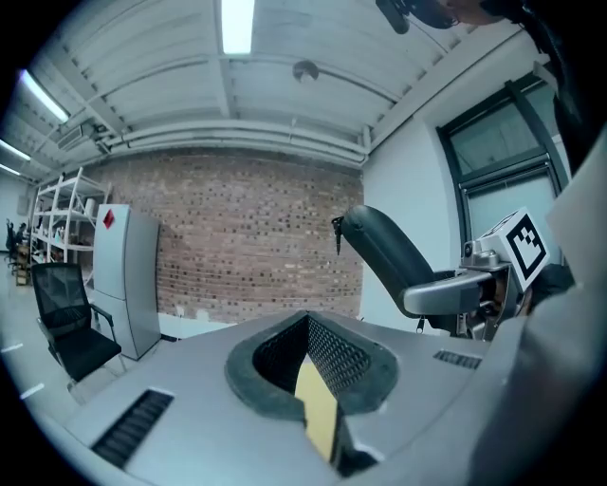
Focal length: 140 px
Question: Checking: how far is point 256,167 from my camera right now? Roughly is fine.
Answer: About 1.6 meters

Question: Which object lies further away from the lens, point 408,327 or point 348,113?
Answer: Point 348,113

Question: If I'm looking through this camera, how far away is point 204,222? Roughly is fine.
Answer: About 1.4 meters

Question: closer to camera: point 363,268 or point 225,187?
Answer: Point 225,187

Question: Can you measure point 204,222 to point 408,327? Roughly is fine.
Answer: About 2.4 meters

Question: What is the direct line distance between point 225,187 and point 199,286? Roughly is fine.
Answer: About 1.2 meters

